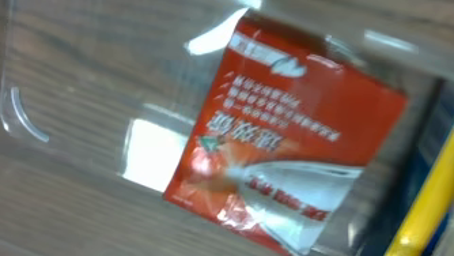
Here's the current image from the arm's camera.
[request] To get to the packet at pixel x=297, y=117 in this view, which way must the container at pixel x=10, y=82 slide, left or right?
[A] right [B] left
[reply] A
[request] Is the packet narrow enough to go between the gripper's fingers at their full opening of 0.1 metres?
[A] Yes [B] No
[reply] A
